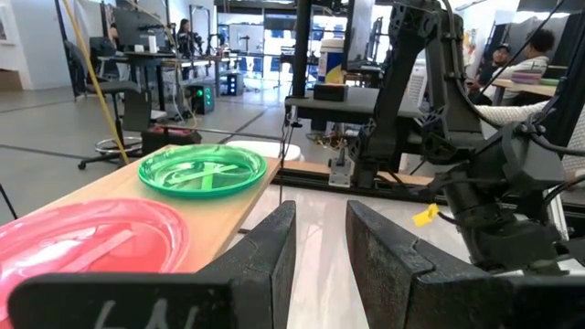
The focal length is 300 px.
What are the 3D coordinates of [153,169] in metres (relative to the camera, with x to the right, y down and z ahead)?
(-0.179, 0.003, 0.373)

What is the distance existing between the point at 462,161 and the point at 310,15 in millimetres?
847

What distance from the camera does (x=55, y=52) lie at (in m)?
5.122

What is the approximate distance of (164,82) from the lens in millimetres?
4367

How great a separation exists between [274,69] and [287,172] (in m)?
5.071

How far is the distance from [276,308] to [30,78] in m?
6.792

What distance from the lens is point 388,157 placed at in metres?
0.666

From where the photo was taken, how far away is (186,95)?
472.9cm

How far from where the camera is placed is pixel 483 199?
34.1cm

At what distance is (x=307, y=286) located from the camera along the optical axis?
0.423 m

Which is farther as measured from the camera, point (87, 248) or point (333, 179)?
point (333, 179)

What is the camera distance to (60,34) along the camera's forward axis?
5.141m

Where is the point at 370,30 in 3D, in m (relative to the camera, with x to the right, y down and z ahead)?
(0.263, -0.475, 1.021)

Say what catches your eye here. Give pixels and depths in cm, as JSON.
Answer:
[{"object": "pink plate", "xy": [87, 241], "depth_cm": 25.5}]

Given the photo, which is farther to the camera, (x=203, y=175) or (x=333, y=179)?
(x=333, y=179)

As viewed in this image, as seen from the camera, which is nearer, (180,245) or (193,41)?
(180,245)

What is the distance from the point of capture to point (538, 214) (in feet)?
2.109

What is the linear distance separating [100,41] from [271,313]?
603.4 centimetres
